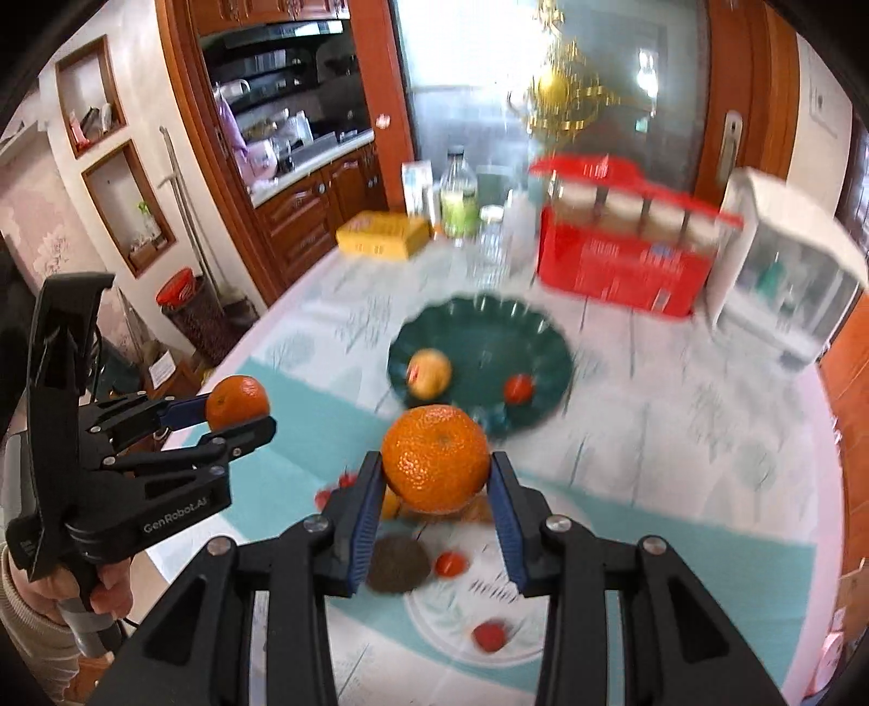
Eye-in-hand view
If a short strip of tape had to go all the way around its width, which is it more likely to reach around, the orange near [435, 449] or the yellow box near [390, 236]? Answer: The orange
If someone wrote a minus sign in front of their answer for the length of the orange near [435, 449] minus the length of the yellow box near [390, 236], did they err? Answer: No
